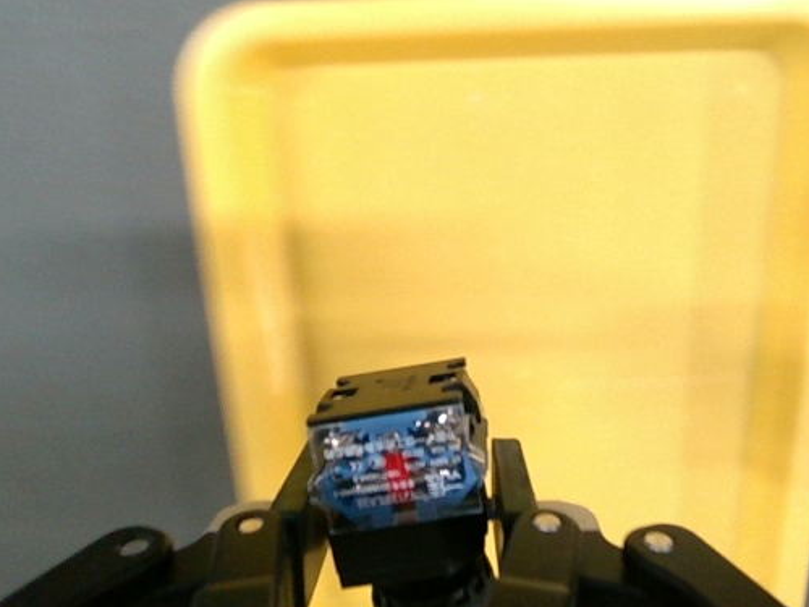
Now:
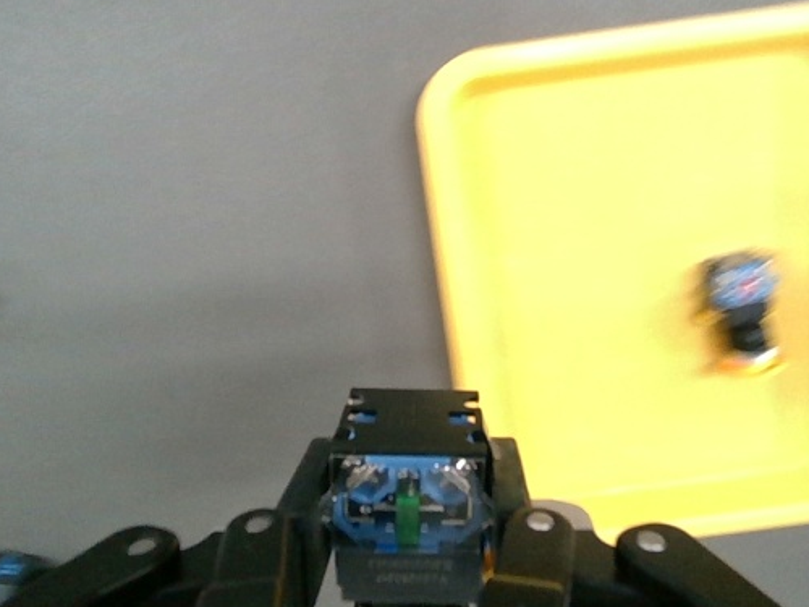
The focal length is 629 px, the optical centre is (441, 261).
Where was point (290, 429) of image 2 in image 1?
[48, 475]
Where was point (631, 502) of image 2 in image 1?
hidden
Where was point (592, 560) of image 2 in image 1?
on the gripper
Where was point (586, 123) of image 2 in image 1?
[441, 121]
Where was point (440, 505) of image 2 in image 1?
moved
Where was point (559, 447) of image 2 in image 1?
hidden
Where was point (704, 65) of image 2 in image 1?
[618, 54]
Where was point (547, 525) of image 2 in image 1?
on the gripper
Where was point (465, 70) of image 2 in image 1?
[241, 27]
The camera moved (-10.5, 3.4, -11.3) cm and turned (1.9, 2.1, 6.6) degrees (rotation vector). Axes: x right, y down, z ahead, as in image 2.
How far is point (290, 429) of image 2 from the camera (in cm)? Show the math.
In image 1: (48, 475)
Lens distortion: small
Without the rotation = (48, 475) rotated by (-1.9, -2.1, -6.6) degrees = (39, 551)
Shift in x = 39 − 290 = -251 px
Pixels from centre = 39 − 441 = -402 px
Depth = (focal length × move right − pixels from centre × move ahead) ÷ shift = (629 × (-10.5) − (-402) × (-11.3)) ÷ (-251) = (-6604.5 − 4542.6) ÷ (-251) = -11147.1 ÷ (-251) = 44.4 cm
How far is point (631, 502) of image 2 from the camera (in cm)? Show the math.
In image 1: hidden, so can't triangulate
Estimated depth ≈ 44.3 cm
